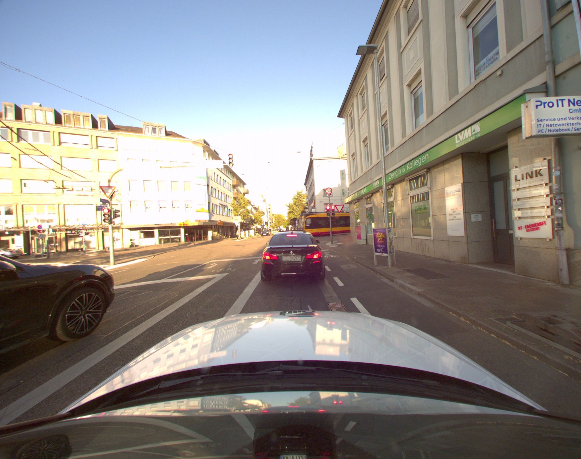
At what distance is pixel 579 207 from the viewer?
3871 millimetres

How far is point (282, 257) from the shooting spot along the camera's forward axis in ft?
17.7

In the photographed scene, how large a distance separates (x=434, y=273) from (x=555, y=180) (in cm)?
287

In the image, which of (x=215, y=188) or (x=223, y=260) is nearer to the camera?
(x=223, y=260)

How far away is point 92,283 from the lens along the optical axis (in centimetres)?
363

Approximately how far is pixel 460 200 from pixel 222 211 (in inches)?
1735

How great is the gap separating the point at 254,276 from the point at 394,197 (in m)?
7.76

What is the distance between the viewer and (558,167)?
13.5 ft

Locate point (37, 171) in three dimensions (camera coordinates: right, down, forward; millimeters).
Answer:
(-32719, -7124, 27721)

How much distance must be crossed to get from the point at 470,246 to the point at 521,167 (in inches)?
97.9

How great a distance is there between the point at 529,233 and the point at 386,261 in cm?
331

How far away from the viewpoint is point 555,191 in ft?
13.6

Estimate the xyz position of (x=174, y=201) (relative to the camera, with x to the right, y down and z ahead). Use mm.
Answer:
(-18810, -4094, 34020)

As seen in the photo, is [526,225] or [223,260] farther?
[223,260]

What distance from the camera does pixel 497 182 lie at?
20.1ft

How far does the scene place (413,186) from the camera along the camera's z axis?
9.41m

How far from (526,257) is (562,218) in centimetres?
104

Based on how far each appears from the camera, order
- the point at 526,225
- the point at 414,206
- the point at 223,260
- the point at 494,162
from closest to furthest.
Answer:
the point at 526,225, the point at 494,162, the point at 414,206, the point at 223,260

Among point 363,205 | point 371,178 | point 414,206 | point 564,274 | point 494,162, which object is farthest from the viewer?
point 363,205

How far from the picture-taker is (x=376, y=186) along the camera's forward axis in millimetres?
11713

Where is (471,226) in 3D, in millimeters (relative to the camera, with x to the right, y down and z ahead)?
(5216, -35, 6393)

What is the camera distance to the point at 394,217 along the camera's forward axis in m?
10.7
